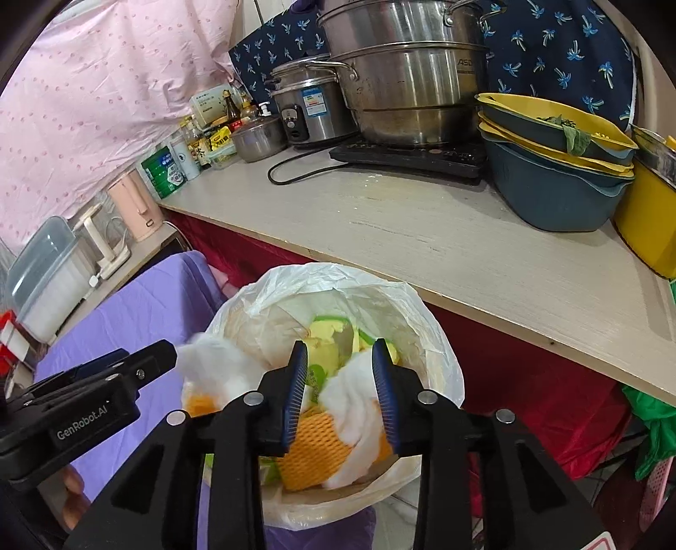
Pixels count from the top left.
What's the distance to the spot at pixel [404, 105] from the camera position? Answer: 0.311 metres or so.
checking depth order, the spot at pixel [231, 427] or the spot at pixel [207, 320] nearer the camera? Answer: It looks like the spot at pixel [231, 427] is nearer.
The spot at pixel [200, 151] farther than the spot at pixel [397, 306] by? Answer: About 0.611 metres.
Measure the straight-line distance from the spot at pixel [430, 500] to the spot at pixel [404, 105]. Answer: Looks like 0.418 metres.
